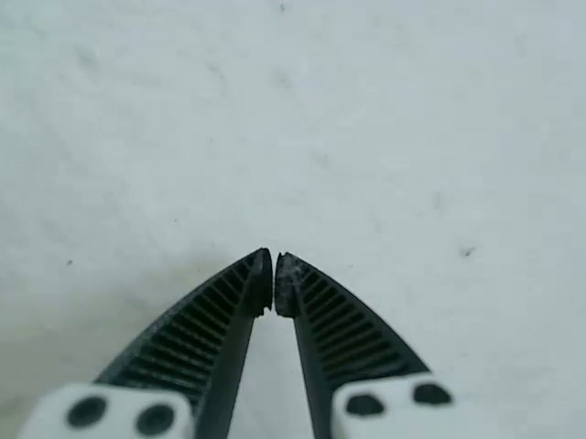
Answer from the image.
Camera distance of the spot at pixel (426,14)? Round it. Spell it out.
Eighteen centimetres
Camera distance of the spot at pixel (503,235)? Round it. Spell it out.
Eighteen centimetres
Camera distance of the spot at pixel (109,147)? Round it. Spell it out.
Fourteen centimetres
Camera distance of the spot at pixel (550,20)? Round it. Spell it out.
Nineteen centimetres
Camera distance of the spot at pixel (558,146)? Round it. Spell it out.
Nineteen centimetres
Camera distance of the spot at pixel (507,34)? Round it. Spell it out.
Nineteen centimetres
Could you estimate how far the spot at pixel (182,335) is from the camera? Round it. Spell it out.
Ten centimetres
